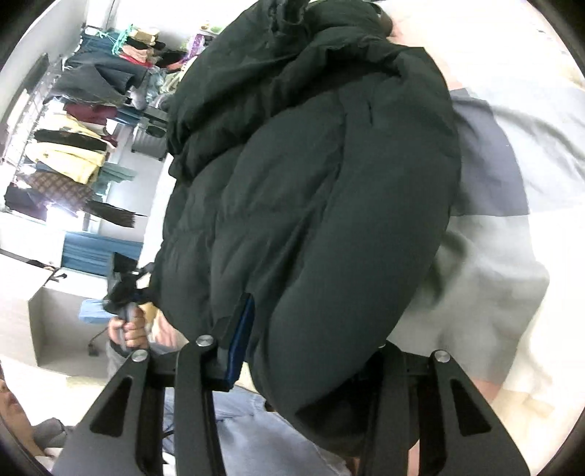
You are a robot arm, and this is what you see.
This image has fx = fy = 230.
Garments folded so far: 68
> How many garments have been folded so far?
68 garments
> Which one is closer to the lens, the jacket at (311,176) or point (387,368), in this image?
point (387,368)
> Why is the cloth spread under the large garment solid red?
It isn't solid red; it has pale blocks of white, grey and peach.
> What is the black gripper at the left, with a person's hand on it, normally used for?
It is used for grasping and picking up objects.
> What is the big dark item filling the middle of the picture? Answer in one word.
Jacket
